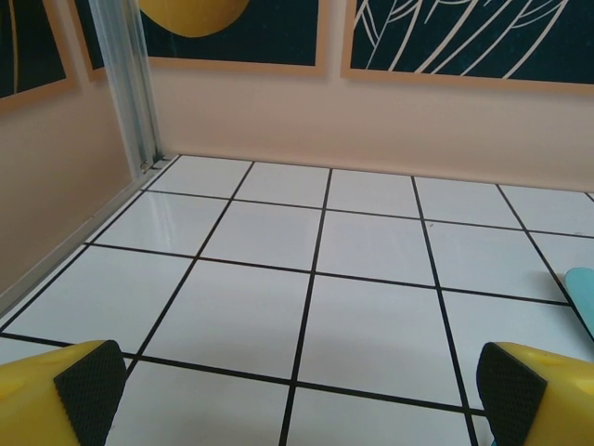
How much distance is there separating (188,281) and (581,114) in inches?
18.28

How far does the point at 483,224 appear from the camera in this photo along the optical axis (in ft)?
1.201

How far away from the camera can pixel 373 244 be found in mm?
334

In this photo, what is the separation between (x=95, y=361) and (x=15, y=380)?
15mm

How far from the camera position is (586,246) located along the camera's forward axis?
1.111 feet

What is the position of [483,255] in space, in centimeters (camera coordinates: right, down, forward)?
(16.7, 2.7, 32.4)

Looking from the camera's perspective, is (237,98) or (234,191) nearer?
(234,191)

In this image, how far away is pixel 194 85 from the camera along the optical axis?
47.8 cm

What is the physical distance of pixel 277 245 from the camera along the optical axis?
329 mm

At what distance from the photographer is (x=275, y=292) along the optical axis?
28.0 centimetres

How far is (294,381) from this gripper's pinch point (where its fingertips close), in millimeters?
138

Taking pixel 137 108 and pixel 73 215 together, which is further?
pixel 137 108

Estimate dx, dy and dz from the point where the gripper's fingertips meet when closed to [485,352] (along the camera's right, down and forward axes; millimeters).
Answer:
(46, -3, -3)

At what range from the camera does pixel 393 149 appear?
1.558ft

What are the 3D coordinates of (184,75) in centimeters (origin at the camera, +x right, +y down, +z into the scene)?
(-14.4, -19.4, 47.4)

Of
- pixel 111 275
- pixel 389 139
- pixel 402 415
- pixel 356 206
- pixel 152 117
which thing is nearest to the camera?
pixel 402 415

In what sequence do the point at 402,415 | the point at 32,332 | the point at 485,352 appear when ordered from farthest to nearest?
the point at 32,332, the point at 402,415, the point at 485,352

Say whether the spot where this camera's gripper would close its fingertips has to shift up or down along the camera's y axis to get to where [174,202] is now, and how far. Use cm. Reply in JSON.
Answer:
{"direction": "up", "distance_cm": 5.9}

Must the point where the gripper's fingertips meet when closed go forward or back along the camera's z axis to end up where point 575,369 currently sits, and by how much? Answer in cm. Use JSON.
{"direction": "back", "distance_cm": 2.1}

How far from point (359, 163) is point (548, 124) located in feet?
0.739

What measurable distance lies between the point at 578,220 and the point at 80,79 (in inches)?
21.81

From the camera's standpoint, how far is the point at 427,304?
0.899ft

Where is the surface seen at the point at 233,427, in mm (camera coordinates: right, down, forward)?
(-33, 108, 194)

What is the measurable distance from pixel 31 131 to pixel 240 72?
9.41 inches

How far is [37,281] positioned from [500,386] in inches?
12.57

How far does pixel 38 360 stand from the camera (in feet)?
0.256

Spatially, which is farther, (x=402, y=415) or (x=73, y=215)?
(x=73, y=215)
